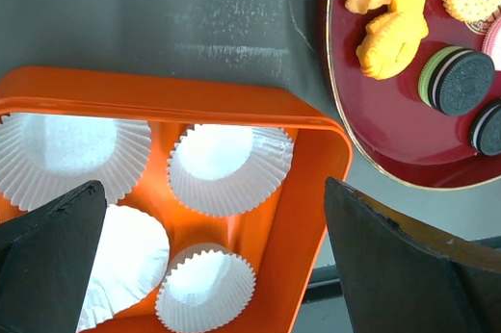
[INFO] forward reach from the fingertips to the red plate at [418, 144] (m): 0.106
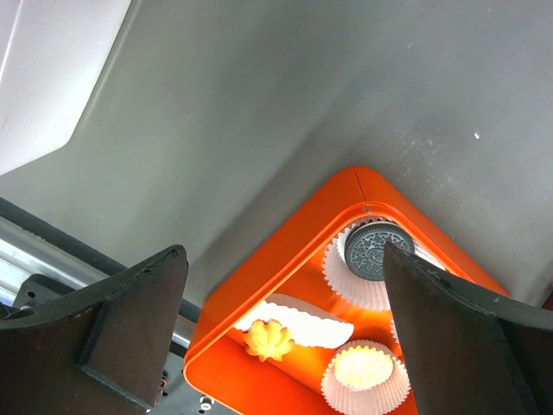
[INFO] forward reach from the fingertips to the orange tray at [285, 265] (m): 0.015
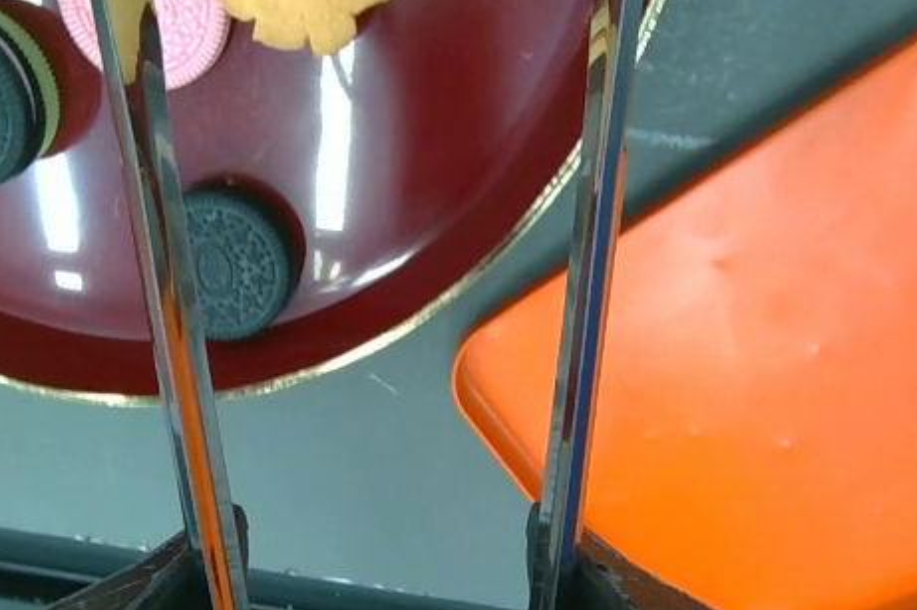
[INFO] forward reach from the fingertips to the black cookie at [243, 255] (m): 0.097
